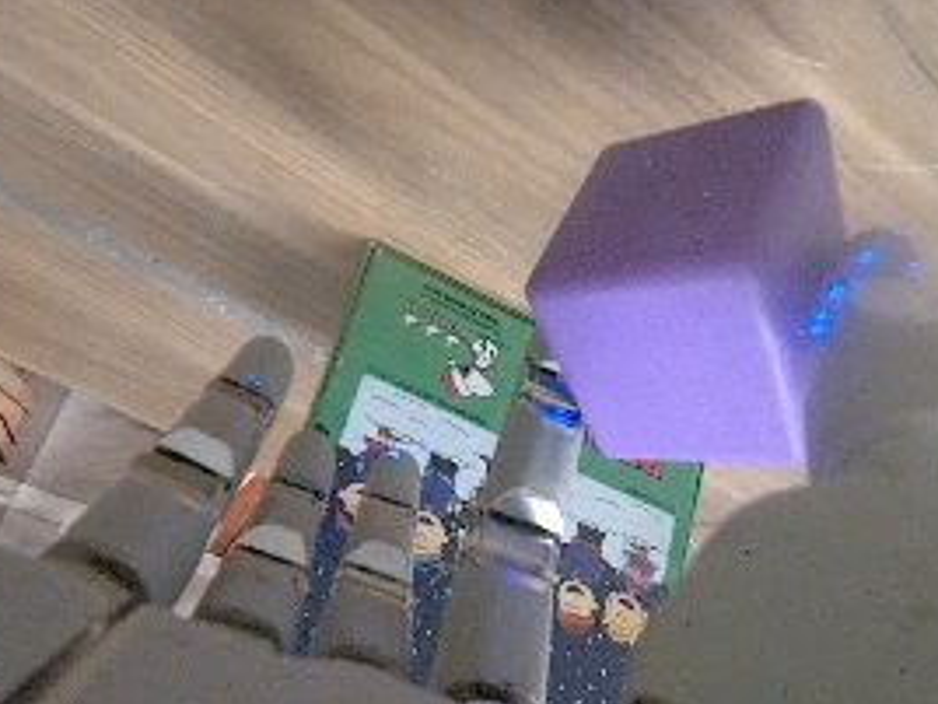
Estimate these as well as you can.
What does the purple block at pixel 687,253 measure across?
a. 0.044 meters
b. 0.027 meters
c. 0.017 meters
a
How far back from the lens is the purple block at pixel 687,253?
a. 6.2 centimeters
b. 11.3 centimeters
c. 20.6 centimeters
b
